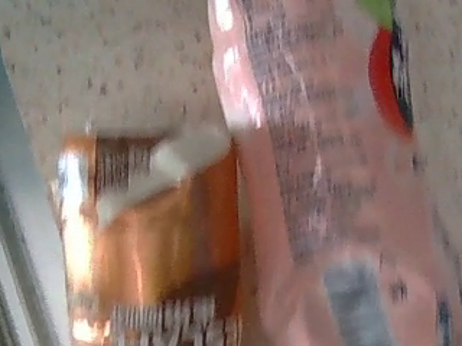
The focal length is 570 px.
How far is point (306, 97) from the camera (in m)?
0.174
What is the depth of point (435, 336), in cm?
16.8
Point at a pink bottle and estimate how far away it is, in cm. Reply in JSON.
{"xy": [361, 300], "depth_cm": 17.1}
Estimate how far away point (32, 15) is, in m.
0.237
